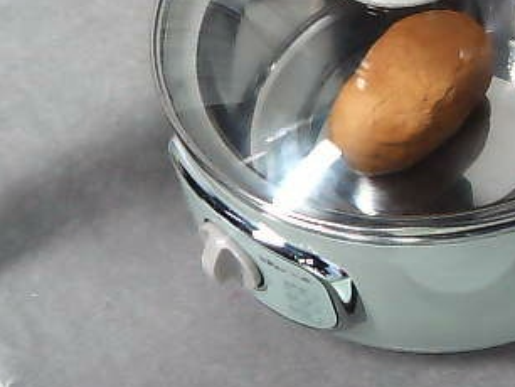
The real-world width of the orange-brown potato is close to 2 inches.
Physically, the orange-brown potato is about 3 inches in length.
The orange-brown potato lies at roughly 14 inches from the camera.
